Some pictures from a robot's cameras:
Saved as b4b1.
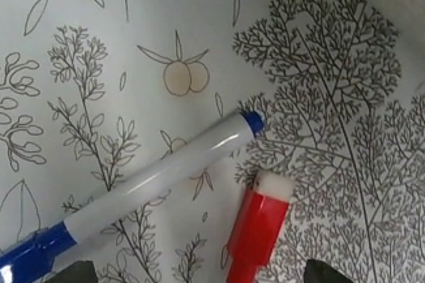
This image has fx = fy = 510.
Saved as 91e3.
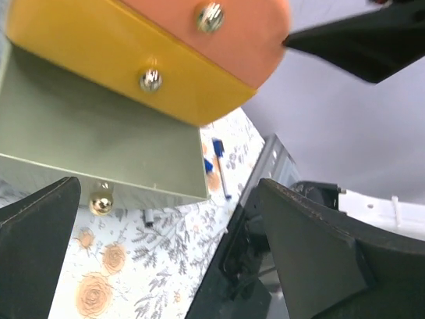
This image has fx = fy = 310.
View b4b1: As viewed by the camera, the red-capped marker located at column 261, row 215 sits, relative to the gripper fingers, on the right.
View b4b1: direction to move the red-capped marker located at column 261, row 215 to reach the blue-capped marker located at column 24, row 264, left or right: left
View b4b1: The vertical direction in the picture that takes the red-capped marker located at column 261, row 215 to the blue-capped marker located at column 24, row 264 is down.
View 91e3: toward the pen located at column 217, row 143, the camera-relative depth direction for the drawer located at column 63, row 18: farther
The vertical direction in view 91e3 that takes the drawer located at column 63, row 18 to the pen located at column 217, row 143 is down.
